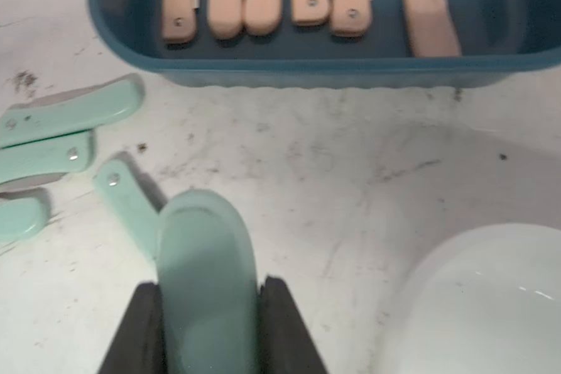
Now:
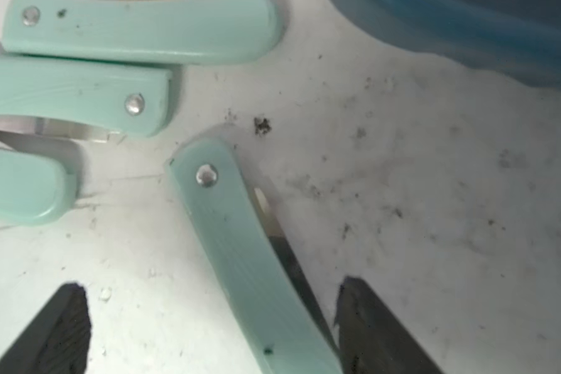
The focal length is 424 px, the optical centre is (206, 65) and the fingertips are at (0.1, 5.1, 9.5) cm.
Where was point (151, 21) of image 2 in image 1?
[75, 109]
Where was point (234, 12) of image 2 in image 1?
[115, 93]
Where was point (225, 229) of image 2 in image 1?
[126, 204]
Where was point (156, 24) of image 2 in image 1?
[77, 109]
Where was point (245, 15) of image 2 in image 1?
[121, 92]
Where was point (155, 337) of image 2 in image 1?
[102, 280]
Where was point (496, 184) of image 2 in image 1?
[258, 141]
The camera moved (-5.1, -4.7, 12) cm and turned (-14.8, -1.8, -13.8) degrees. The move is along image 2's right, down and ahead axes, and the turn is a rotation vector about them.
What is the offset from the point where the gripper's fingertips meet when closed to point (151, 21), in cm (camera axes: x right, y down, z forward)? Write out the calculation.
Match in image 1: (75, 109)
Lens distortion: small
With the camera's turn undone = (75, 109) rotated by (14.8, 1.8, 13.8) degrees = (94, -31)
Parallax in x = 94 - 151 = -57 px
Pixels from centre = 94 - 206 = -112 px
Depth = (focal length × move right - pixels from centre × move ahead) / parallax = (424 × (-5.1) - (-112) × 12) / (-57) = (-2162.4 - (-1344)) / (-57) = -818.4 / (-57) = 14.4 cm
Right of the camera = (x - centre x) × depth / focal length = (151 - 206) × 14.4 / 424 = -1.9 cm
Down from the camera = (y - centre y) × depth / focal length = (21 - 65) × 14.4 / 424 = -1.5 cm
From the fingertips = (right, down, depth) - fingertips = (-1.9, -1.5, 14.4) - (0.1, 5.1, 9.5) = (-2.0, -6.6, 4.9) cm
Would closing now pinch that exact spot? no
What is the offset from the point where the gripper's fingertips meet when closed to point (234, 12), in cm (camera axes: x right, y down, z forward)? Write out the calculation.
Match in image 1: (115, 93)
Lens distortion: small
With the camera's turn undone = (115, 93) rotated by (14.8, 1.8, 13.8) degrees = (136, -38)
Parallax in x = 136 - 234 = -98 px
Pixels from centre = 136 - 206 = -70 px
Depth = (focal length × move right - pixels from centre × move ahead) / parallax = (424 × (-5.1) - (-70) × 12) / (-98) = (-2162.4 - (-840)) / (-98) = -1322.4 / (-98) = 13.5 cm
Right of the camera = (x - centre x) × depth / focal length = (234 - 206) × 13.5 / 424 = 0.9 cm
Down from the camera = (y - centre y) × depth / focal length = (12 - 65) × 13.5 / 424 = -1.7 cm
From the fingertips = (right, down, depth) - fingertips = (0.9, -1.7, 13.5) - (0.1, 5.1, 9.5) = (0.8, -6.8, 4.0) cm
Would closing now pinch that exact spot? no
